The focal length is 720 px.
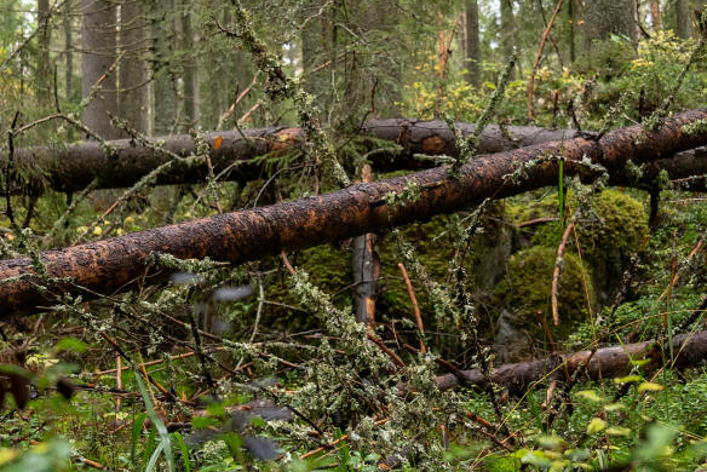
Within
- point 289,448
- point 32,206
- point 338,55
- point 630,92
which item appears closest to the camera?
point 289,448

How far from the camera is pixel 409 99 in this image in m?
8.49

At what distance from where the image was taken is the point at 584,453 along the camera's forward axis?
202 cm

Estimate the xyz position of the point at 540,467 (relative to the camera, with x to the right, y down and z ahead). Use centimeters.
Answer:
(63, 78, 236)

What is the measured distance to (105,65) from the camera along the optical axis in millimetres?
11387

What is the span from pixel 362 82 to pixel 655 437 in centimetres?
509

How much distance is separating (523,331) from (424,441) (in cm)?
272

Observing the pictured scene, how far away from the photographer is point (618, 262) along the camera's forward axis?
238 inches

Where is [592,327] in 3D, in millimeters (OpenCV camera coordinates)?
(1115, 426, 3265)

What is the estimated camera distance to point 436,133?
5.83 metres

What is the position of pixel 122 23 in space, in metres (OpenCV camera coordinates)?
(-3.11, -2.88, 9.97)

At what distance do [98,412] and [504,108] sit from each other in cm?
808

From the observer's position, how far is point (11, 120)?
19.8ft

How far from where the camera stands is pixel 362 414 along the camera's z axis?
3068mm

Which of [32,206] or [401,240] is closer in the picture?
[401,240]

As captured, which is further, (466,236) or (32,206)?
(32,206)

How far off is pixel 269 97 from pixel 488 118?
1.20 meters

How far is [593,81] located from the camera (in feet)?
13.2

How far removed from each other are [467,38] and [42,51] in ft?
45.6

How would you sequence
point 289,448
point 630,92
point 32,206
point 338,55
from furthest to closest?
point 338,55
point 32,206
point 630,92
point 289,448

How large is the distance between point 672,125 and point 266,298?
3.35m

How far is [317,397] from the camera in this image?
3.04m
